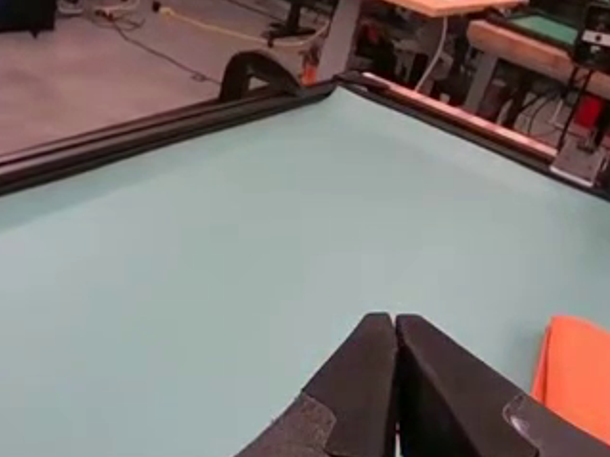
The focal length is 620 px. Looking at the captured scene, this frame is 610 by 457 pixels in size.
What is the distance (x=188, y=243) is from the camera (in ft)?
1.340

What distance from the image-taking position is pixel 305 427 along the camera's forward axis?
66mm

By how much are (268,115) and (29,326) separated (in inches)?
15.59

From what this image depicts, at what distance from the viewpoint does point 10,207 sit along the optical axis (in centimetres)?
39.9

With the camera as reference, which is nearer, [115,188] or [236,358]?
[236,358]

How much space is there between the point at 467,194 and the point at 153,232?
1.029 ft

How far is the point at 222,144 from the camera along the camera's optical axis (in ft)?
1.866

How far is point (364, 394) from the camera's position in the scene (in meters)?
0.074

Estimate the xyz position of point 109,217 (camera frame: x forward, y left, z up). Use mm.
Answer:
(416, 128, 7)

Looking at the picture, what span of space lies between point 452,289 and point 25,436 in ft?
0.918

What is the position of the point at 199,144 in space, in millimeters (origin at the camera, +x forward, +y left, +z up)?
(556, 93, 75)

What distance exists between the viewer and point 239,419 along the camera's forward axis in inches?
11.24

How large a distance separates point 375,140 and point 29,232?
0.387 m

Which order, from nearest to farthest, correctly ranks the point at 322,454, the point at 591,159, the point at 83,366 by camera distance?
the point at 322,454 < the point at 83,366 < the point at 591,159

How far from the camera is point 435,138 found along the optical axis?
72.0cm

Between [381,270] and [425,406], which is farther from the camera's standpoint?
[381,270]

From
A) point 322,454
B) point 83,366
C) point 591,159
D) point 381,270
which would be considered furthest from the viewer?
point 591,159

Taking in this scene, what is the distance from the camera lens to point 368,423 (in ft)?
0.219

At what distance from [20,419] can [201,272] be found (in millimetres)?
145

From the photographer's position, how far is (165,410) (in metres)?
0.281

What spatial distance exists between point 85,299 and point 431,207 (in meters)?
0.313

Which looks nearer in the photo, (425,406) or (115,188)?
(425,406)

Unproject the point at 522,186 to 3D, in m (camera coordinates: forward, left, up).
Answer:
(0.646, -0.232, 0.045)
